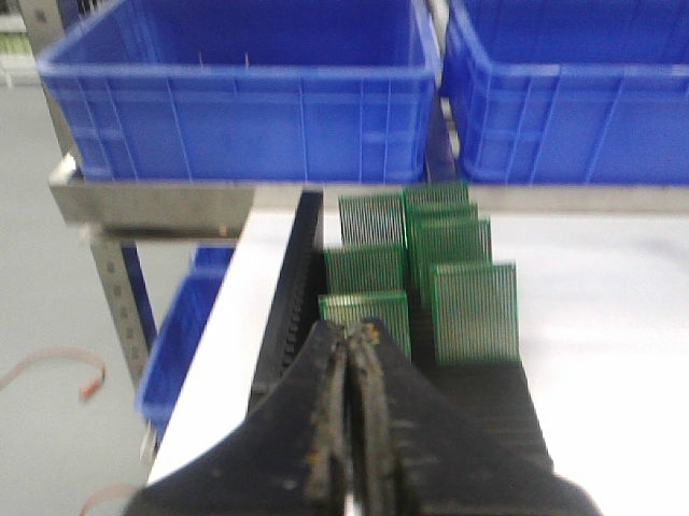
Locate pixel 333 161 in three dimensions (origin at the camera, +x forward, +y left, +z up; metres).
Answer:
(0.614, 0.014, 0.085)

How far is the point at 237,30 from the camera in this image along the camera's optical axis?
0.82 meters

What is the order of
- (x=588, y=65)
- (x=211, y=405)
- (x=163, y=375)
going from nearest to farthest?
(x=211, y=405)
(x=588, y=65)
(x=163, y=375)

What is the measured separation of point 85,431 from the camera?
124.6 cm

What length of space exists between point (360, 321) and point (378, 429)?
40 mm

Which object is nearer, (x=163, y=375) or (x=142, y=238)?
(x=142, y=238)

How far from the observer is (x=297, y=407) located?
80 mm

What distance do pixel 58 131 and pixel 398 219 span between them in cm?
55.2

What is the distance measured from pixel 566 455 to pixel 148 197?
0.52 m

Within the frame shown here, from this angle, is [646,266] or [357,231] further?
[646,266]

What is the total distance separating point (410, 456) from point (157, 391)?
93.7 cm

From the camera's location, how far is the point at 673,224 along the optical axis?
24.22 inches

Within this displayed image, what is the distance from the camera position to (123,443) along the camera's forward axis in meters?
1.22

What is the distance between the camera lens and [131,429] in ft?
4.10

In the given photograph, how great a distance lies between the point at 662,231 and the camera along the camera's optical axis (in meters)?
0.60

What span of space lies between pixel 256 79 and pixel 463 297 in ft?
1.03

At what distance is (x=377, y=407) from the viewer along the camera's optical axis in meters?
0.08

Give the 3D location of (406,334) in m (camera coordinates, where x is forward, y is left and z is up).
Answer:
(0.361, -0.042, -0.069)

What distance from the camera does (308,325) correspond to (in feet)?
1.22

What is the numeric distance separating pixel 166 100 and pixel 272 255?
200 millimetres

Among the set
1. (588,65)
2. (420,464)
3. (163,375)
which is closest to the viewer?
(420,464)

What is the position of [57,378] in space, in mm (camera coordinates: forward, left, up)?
(1382, 747, -376)

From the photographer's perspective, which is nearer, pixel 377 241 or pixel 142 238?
pixel 377 241
